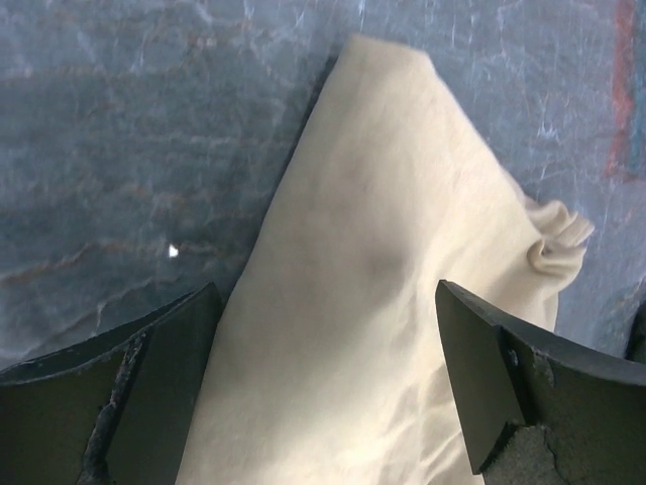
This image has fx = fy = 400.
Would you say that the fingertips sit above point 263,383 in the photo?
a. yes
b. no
a. yes
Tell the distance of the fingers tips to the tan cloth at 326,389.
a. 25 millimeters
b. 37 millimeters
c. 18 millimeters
b. 37 millimeters
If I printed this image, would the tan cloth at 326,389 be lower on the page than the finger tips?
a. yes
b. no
a. yes
